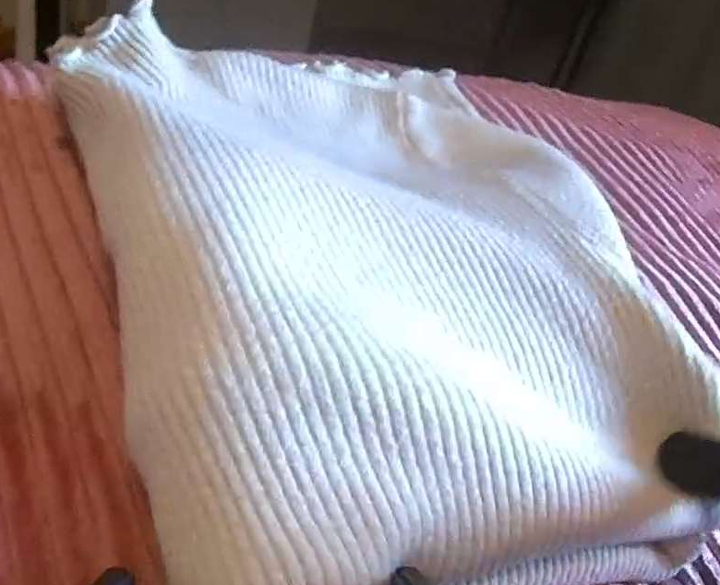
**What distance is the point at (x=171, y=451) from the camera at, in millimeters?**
Roughly 128 mm.

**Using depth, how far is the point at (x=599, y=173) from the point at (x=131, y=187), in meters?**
About 0.291 m, straight-line.

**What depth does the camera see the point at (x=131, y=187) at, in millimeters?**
The camera is 175 mm from the point at (x=131, y=187).

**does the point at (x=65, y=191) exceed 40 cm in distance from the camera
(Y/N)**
N

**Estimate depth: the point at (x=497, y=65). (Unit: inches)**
The point at (x=497, y=65) sits about 75.8 in away.

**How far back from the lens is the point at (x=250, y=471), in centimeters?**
Depth: 12.5 cm.

